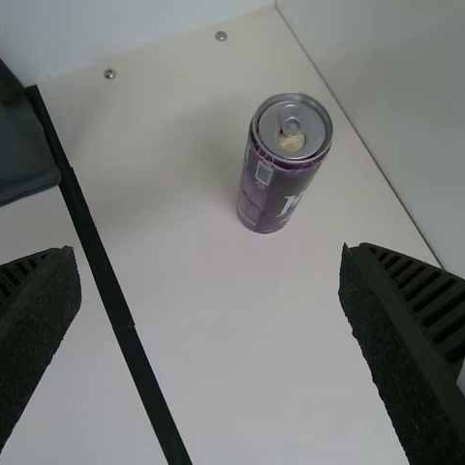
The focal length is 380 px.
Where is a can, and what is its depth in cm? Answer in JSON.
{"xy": [280, 170], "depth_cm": 25.2}
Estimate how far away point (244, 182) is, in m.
0.31
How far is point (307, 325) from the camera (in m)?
0.36
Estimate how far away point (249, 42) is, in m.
0.46
